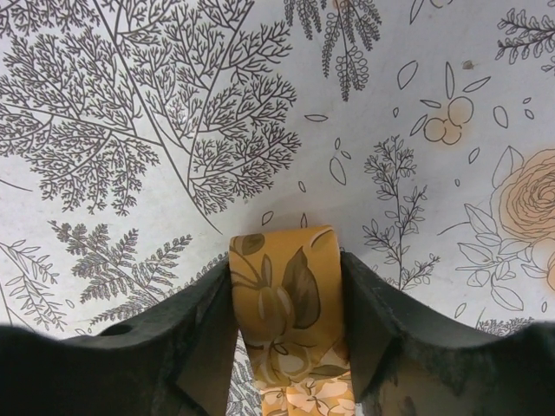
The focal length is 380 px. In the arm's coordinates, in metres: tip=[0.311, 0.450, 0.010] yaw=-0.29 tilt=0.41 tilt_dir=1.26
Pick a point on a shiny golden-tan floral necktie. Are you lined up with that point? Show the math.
Shiny golden-tan floral necktie: at (284, 262)
Spot straight below the gripper: (290, 258)
Offset right in the image ≈ -0.002 m
Offset up in the image ≈ 0.016 m
Image right, in the arm's axes = (cos(yaw), sin(yaw)) = (cos(-0.29), sin(-0.29)) = (0.958, -0.286)
Image up, in the arm's axes = (-sin(yaw), cos(yaw)) = (0.286, 0.958)
Move = offset right × image right + offset up × image up = -0.002 × (0.958, -0.286) + 0.016 × (0.286, 0.958) = (0.003, 0.016) m
Goal = tip + move = (0.311, 0.450) + (0.003, 0.016) = (0.314, 0.466) m
Distance to move = √(0.003² + 0.016²) = 0.016 m
Lined up (within 0.02 m)? 0.016 < 0.02, so yes
